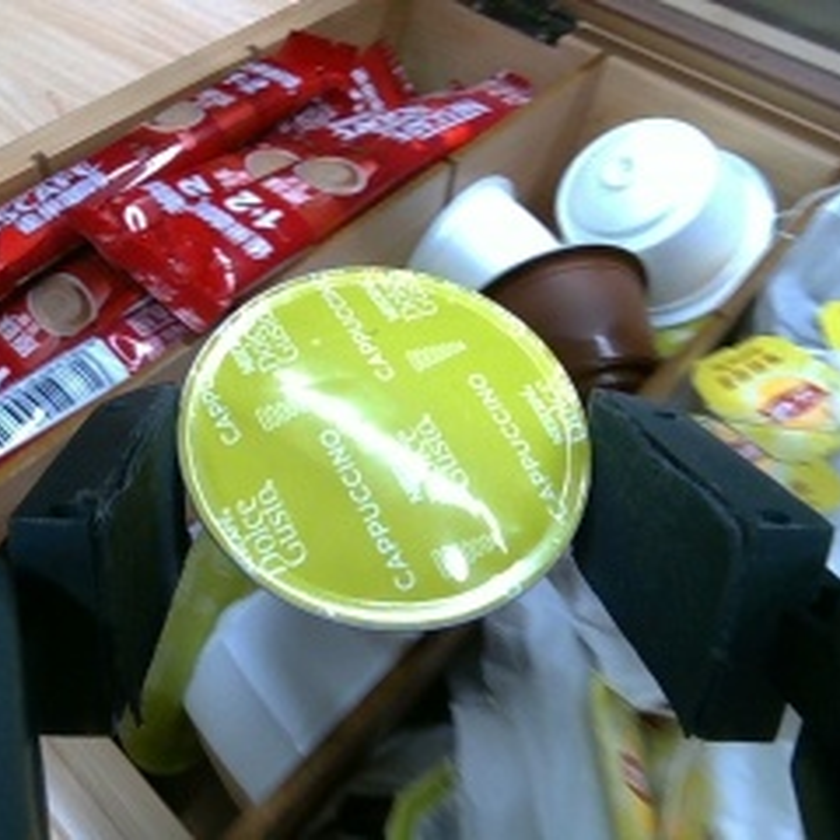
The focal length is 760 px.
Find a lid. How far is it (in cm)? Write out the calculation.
Pixel: (386, 446)
Edges: (180, 449), (586, 449)
Span in the image = 586 - 180 = 406 px
True span: about 4.6 cm
Depth = focal length * true span / span in the image = 760 * 4.6 / 406 = 8.6 cm
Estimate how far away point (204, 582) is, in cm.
14.1
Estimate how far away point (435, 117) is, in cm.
19.7
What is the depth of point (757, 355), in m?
0.17
